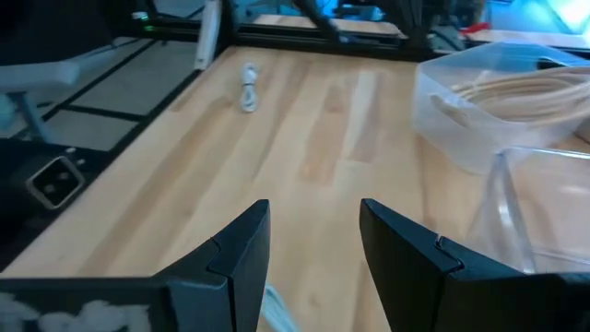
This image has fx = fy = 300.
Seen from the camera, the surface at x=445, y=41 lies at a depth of 52.4 cm.
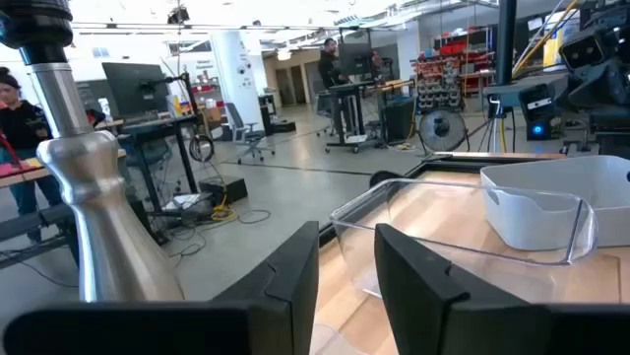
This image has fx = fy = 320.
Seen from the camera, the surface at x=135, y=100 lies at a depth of 226.7 cm.
